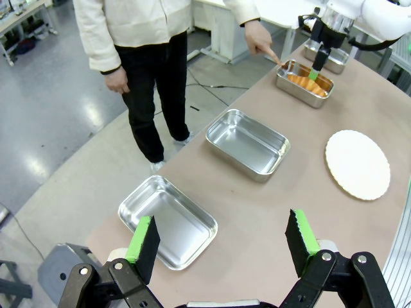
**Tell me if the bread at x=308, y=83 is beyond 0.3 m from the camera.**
Yep

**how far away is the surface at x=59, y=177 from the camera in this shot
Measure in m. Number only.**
1.583

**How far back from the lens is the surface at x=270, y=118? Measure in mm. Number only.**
639

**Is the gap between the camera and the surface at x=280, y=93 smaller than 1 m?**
Yep

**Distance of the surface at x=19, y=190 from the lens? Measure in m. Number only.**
1.507

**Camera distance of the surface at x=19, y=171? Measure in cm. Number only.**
160.6

